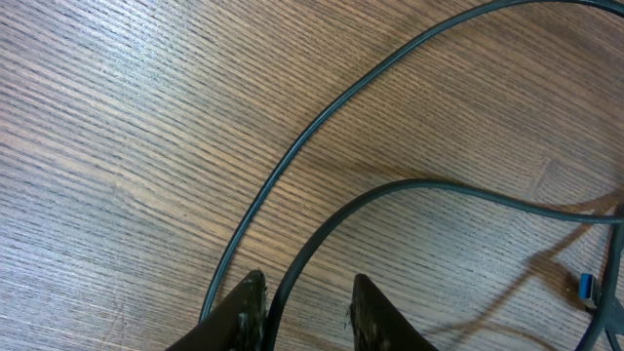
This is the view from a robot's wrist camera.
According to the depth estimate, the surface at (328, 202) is 5.3 inches from the camera.
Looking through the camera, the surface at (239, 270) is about 5.3 inches away.
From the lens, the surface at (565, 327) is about 6.4 inches away.
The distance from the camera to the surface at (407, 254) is 5.6 inches.
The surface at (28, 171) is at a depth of 4.6 inches.
